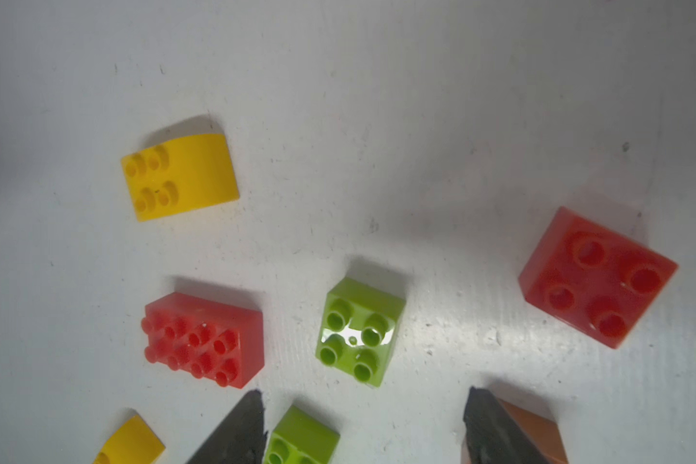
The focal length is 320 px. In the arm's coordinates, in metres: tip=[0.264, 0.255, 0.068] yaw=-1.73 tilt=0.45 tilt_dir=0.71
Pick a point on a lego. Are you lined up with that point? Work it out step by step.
Lego: at (359, 332)
Going straight down, the gripper lands at: (388, 330)
Gap right in the image ≈ -0.013 m
Gap up in the image ≈ -0.004 m
Image right, in the arm's axes = (cos(yaw), sin(yaw)) = (cos(-1.73), sin(-1.73)) = (-0.159, -0.987)
Image up, in the arm's axes = (-sin(yaw), cos(yaw)) = (0.987, -0.159)
Move = gap right × image right + gap up × image up = -0.013 × (-0.159, -0.987) + (-0.004) × (0.987, -0.159) = (-0.002, 0.013) m
New position = tip + move = (0.264, 0.255) + (-0.002, 0.013) = (0.262, 0.268) m
Distance to move = √((-0.002)² + 0.013²) = 0.013 m
Lined up (within 0.02 m)? 0.013 < 0.02, so yes
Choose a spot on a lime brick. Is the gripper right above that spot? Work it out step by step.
Lime brick: at (297, 452)
Going straight down, the gripper lands at: (388, 330)
Gap right in the image ≈ -0.044 m
Gap up in the image ≈ -0.071 m
Image right, in the arm's axes = (cos(yaw), sin(yaw)) = (cos(-1.73), sin(-1.73)) = (-0.159, -0.987)
Image up, in the arm's axes = (-sin(yaw), cos(yaw)) = (0.987, -0.159)
Move = gap right × image right + gap up × image up = -0.044 × (-0.159, -0.987) + (-0.071) × (0.987, -0.159) = (-0.063, 0.055) m
New position = tip + move = (0.264, 0.255) + (-0.063, 0.055) = (0.201, 0.310) m
Distance to move = √((-0.063)² + 0.055²) = 0.084 m
Lined up (within 0.02 m)? 0.084 ≥ 0.02, so no
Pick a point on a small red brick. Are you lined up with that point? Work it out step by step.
Small red brick: at (596, 276)
Going straight down, the gripper lands at: (388, 330)
Gap right in the image ≈ 0.066 m
Gap up in the image ≈ 0.031 m
Image right, in the arm's axes = (cos(yaw), sin(yaw)) = (cos(-1.73), sin(-1.73)) = (-0.159, -0.987)
Image up, in the arm's axes = (-sin(yaw), cos(yaw)) = (0.987, -0.159)
Move = gap right × image right + gap up × image up = 0.066 × (-0.159, -0.987) + 0.031 × (0.987, -0.159) = (0.020, -0.070) m
New position = tip + move = (0.264, 0.255) + (0.020, -0.070) = (0.284, 0.185) m
Distance to move = √(0.020² + (-0.070)²) = 0.073 m
Lined up (within 0.02 m)? 0.073 ≥ 0.02, so no
